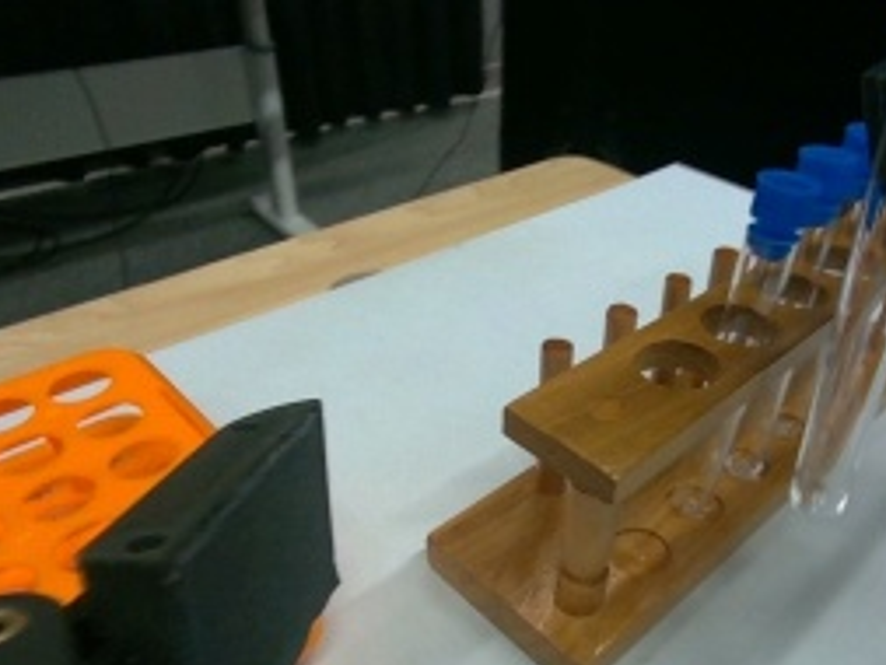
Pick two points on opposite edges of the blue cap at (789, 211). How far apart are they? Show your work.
Physical size ≈ 2.2 cm
Opposite edges: (780, 256), (798, 174)
Size in pixels = sqrt((798 - 780)^2 + (256 - 174)^2) = 84 px
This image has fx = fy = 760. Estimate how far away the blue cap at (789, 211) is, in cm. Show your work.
Depth = focal length * physical size / size in pixels = 760 * 2.2 / 84 = 19.9 cm
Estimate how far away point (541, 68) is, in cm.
135.3
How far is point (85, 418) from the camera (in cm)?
22.6
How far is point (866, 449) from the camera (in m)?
0.310
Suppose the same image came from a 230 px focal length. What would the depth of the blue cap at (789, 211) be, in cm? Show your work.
Depth = focal length * physical size / size in pixels = 230 * 2.2 / 84 = 6.0 cm
